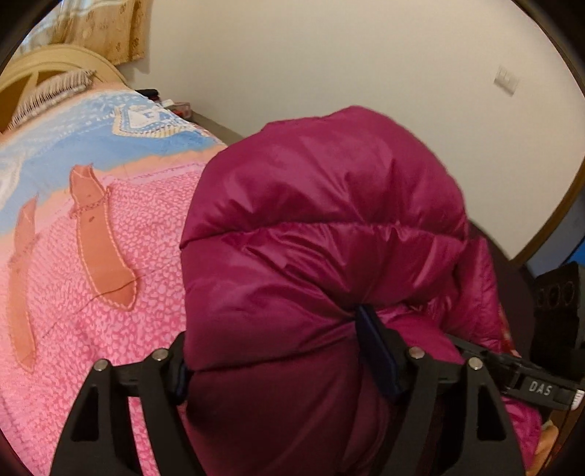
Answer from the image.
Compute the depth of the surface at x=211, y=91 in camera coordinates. Around 1.419 m.
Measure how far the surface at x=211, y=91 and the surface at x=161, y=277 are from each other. Roughly 1.814 m in a straight line.
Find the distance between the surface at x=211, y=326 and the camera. Maybe 0.078 m.
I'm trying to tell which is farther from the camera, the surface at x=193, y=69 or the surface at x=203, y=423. The farther one is the surface at x=193, y=69.
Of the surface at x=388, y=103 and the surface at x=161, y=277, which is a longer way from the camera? Looks like the surface at x=388, y=103.
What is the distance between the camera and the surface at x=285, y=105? I'd estimate 1.147 m.
